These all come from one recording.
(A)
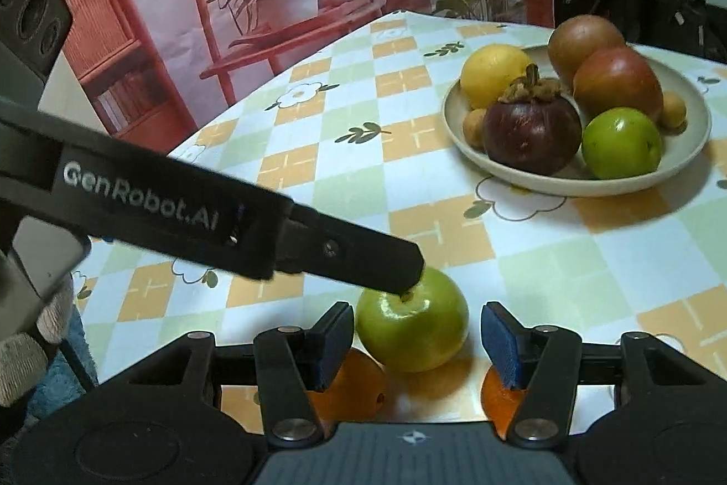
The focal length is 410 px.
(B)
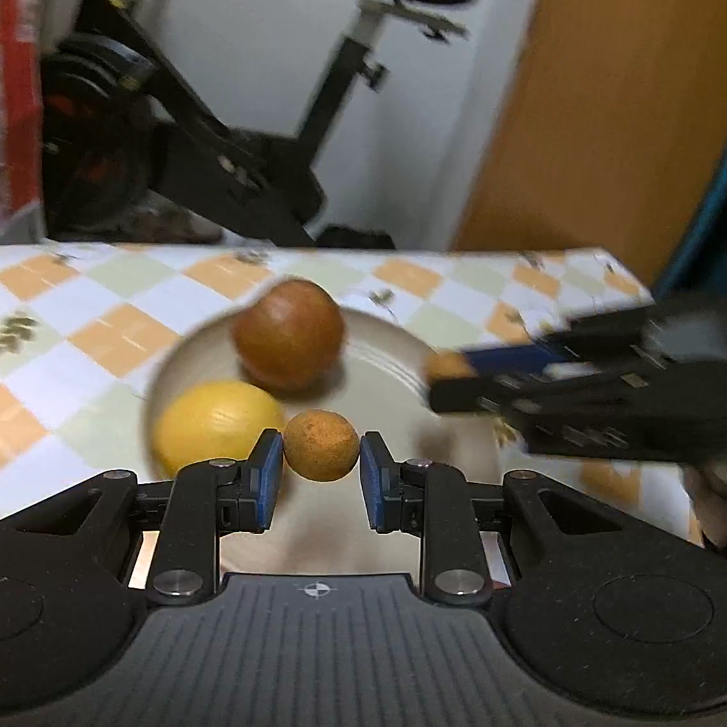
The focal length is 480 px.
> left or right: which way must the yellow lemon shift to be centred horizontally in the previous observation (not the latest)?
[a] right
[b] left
[b]
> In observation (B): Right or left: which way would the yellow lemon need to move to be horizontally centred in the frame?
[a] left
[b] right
[b]
